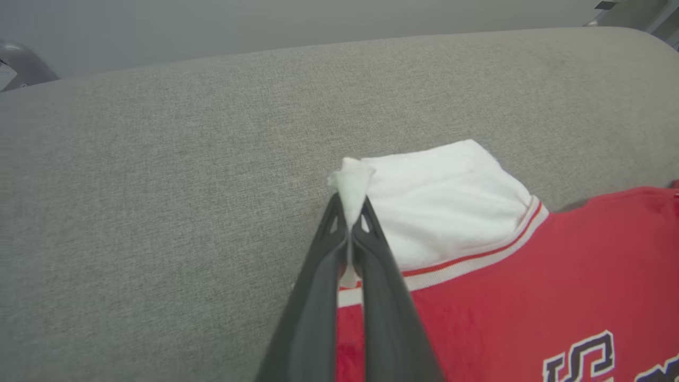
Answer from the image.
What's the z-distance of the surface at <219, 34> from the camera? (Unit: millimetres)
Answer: 423 mm
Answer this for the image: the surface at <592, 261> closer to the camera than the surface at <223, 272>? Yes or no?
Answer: no
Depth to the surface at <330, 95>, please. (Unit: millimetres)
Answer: 222 mm
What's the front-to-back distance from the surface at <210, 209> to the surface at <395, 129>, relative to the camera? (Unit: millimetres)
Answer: 47 mm
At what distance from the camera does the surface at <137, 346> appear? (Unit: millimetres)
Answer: 131 mm
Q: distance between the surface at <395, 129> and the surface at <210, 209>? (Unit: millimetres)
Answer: 151 mm
